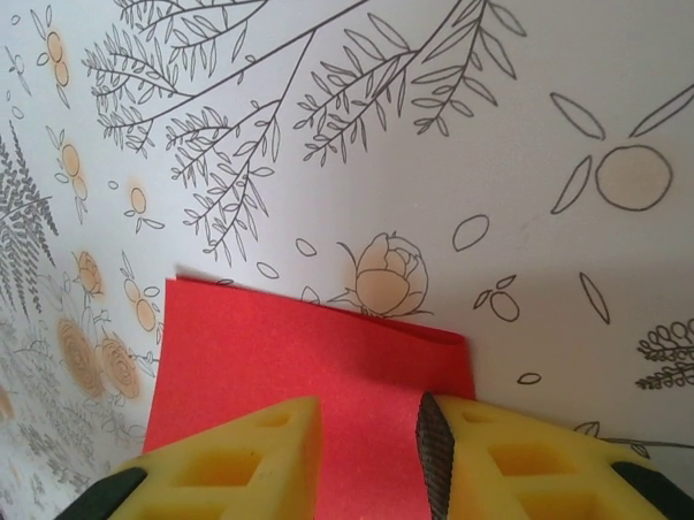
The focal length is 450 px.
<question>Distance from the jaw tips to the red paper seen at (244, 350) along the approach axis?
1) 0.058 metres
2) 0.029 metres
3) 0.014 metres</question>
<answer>2) 0.029 metres</answer>
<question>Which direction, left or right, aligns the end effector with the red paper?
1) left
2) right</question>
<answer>1) left</answer>
